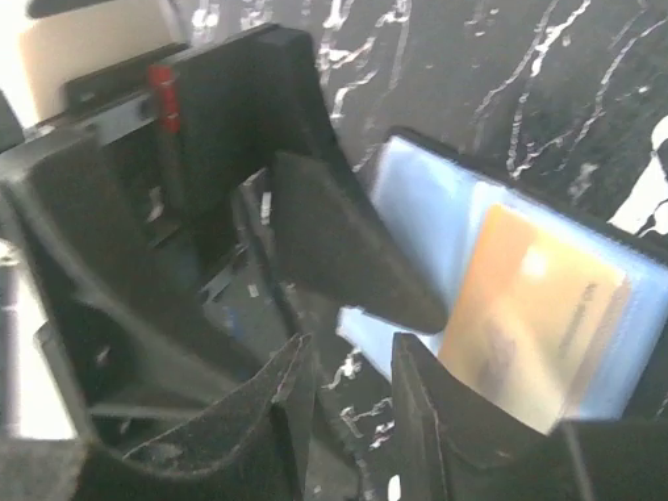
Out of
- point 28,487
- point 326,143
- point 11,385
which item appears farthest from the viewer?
point 11,385

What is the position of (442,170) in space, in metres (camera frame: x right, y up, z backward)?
(0.042, 0.030, -0.217)

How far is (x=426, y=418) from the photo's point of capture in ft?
0.278

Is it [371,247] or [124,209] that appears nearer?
[124,209]

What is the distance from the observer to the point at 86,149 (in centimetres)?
13.2

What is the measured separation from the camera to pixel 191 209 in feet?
0.629

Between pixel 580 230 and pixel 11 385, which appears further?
pixel 11 385

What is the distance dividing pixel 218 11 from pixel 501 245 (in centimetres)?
38.3

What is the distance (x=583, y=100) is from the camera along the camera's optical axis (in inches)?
6.65

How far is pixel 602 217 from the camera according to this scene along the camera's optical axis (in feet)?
0.533

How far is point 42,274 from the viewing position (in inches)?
5.34

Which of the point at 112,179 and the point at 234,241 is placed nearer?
the point at 112,179

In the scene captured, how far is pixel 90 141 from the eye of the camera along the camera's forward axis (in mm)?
133

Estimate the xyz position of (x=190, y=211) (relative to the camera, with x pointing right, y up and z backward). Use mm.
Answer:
(-47, 13, -191)

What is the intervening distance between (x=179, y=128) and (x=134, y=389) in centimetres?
7.9

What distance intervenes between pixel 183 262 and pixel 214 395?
0.193 ft

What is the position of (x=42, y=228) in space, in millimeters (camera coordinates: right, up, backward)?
(-63, 5, -126)

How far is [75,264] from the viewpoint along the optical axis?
130 millimetres

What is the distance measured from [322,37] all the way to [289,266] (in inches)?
5.88

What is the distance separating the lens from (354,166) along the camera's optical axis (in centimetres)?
28.5

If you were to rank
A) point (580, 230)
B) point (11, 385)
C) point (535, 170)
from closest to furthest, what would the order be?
point (580, 230), point (535, 170), point (11, 385)

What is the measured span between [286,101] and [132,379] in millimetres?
102

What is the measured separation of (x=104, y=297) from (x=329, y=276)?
0.105 metres
